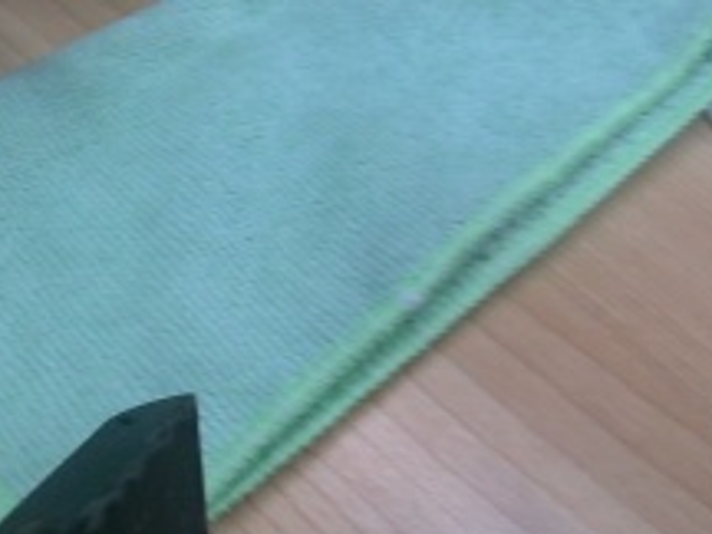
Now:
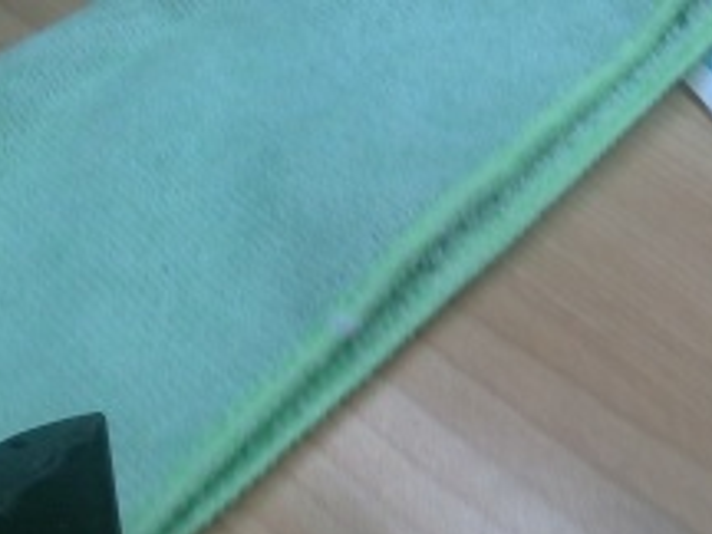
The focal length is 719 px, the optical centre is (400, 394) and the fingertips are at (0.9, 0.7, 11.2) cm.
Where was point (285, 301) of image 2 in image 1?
[357, 276]
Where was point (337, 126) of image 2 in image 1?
[404, 126]
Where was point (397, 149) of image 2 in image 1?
[457, 150]
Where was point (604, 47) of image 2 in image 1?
[640, 75]
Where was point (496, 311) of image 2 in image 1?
[536, 300]
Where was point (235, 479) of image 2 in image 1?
[309, 427]
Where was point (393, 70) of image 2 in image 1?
[454, 80]
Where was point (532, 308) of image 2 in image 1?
[568, 299]
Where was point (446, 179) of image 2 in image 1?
[500, 180]
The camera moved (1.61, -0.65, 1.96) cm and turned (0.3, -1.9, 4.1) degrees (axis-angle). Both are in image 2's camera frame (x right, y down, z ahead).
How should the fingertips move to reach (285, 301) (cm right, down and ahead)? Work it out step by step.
In image 1: (357, 276)
Lens distortion: small
With the camera's turn undone = (357, 276) rotated by (-0.3, 1.9, -4.1) degrees = (373, 283)
Parallax in x = 373 - 285 = 88 px
Pixels from centre = 373 - 400 = -27 px
Depth = (focal length × move right - pixels from centre × move ahead) / parallax = (719 × 1.61 - (-27) × 1.96) / 88 = (1157.59 - (-52.92)) / 88 = 1210.51 / 88 = 13.8 cm
Right of the camera = (x - centre x) × depth / focal length = (285 - 400) × 13.8 / 719 = -2.2 cm
Down from the camera = (y - centre y) × depth / focal length = (301 - 394) × 13.8 / 719 = -1.8 cm
From the fingertips = (right, down, depth) - fingertips = (-2.2, -1.8, 13.8) - (0.9, 0.7, 11.2) = (-3.1, -2.5, 2.6) cm
Between the fingers? no
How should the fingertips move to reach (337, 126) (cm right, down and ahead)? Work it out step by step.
In image 1: (404, 126)
Lens distortion: small
With the camera's turn undone = (404, 126) rotated by (-0.3, 1.9, -4.1) degrees = (409, 130)
Parallax in x = 409 - 337 = 72 px
Pixels from centre = 409 - 400 = 9 px
Depth = (focal length × move right - pixels from centre × move ahead) / parallax = (719 × 1.61 - 9 × 1.96) / 72 = (1157.59 - 17.64) / 72 = 1139.95 / 72 = 15.8 cm
Right of the camera = (x - centre x) × depth / focal length = (337 - 400) × 15.8 / 719 = -1.4 cm
Down from the camera = (y - centre y) × depth / focal length = (126 - 394) × 15.8 / 719 = -5.9 cm
From the fingertips = (right, down, depth) - fingertips = (-1.4, -5.9, 15.8) - (0.9, 0.7, 11.2) = (-2.3, -6.6, 4.6) cm
Between the fingers? no
